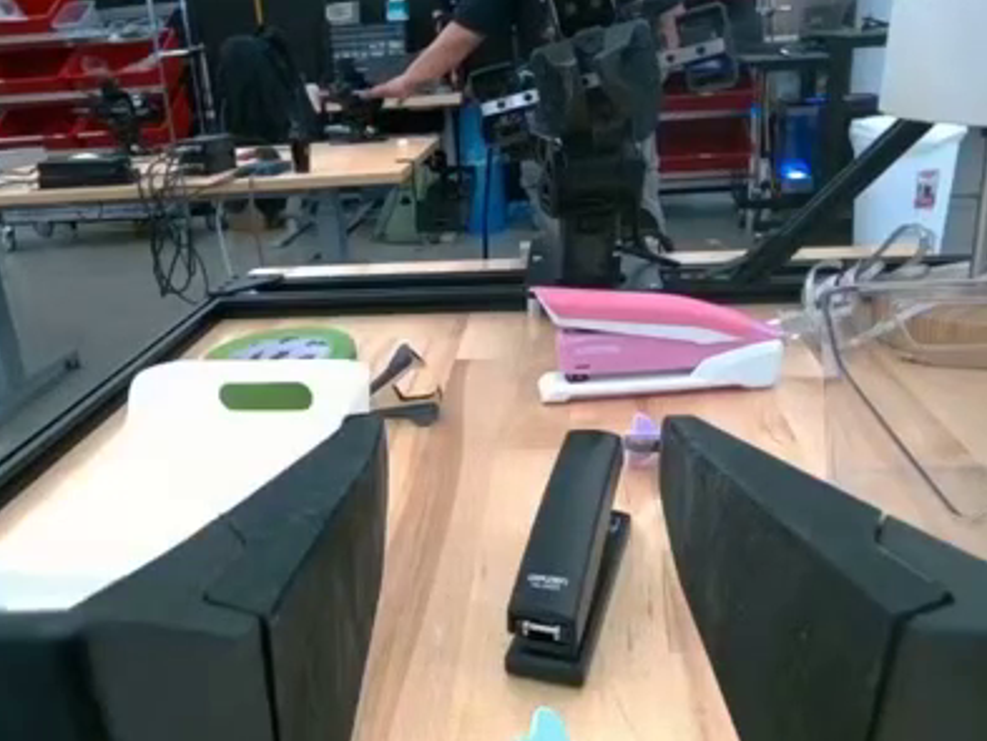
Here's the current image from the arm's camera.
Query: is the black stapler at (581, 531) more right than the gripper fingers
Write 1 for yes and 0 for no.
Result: 1
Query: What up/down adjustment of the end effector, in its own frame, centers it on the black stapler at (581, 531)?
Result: The gripper should go 6.1 inches down.
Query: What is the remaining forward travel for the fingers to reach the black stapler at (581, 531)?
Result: That'd be 8.1 inches.
